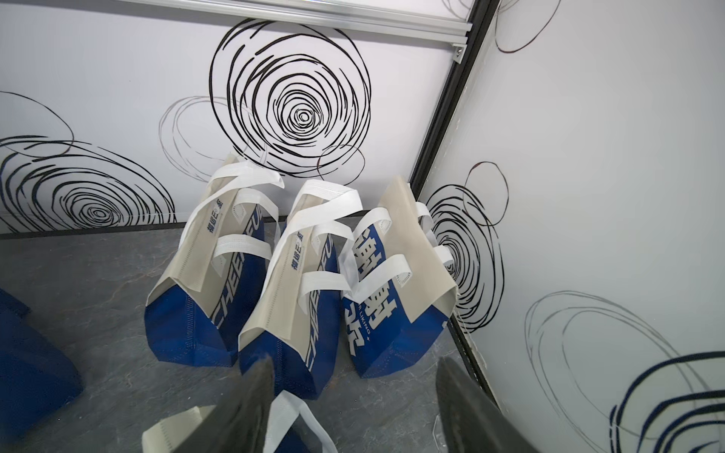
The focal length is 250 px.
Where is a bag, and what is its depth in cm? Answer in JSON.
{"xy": [207, 290], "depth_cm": 28.3}
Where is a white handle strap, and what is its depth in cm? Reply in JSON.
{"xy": [288, 406], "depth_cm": 22.9}
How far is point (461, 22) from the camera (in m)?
0.45
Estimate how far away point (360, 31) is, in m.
0.45
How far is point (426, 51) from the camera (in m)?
0.50
